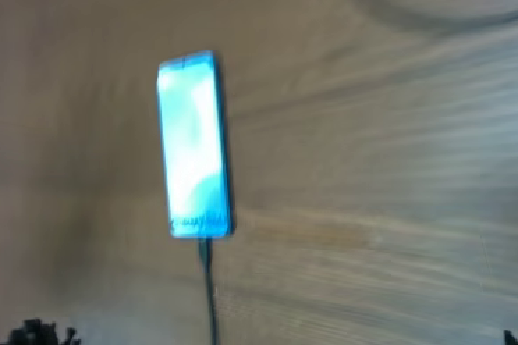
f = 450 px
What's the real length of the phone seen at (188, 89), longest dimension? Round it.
16 centimeters
